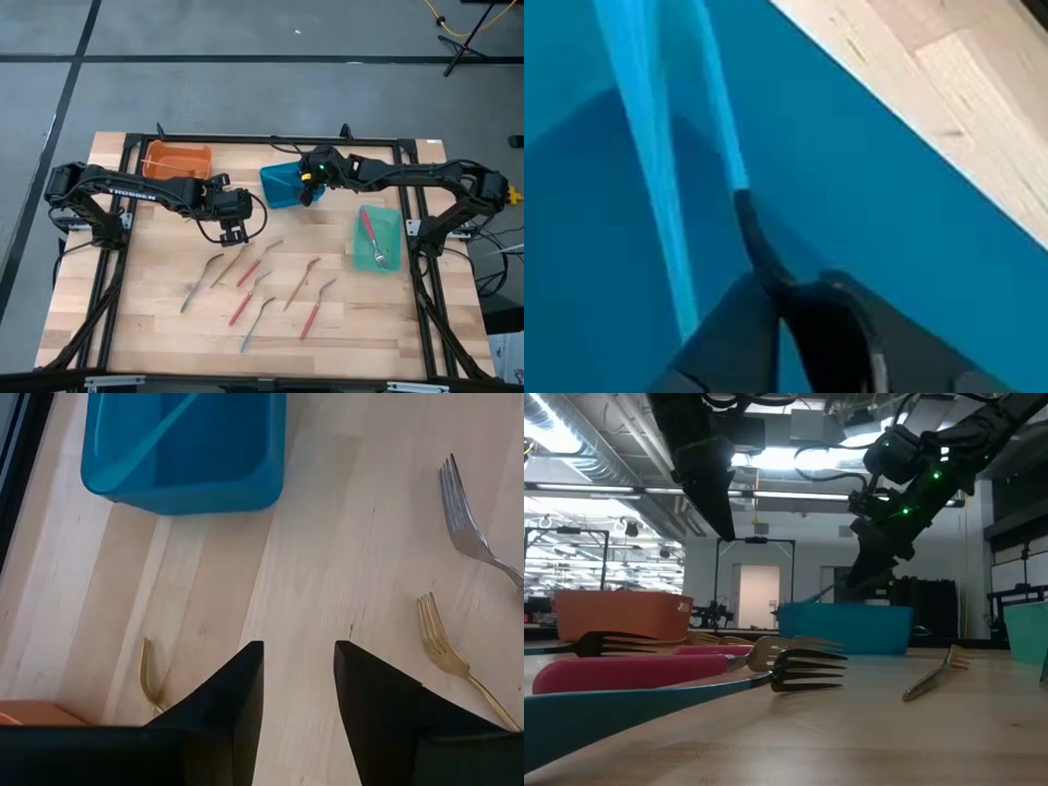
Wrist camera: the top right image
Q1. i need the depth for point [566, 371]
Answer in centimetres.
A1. around 19.8 cm

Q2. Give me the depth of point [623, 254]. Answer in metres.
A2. around 0.214 m

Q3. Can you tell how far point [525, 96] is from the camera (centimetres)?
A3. around 20.7 cm

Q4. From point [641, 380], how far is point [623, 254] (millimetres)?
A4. around 37 mm

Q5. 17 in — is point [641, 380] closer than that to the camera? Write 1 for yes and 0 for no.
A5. 1

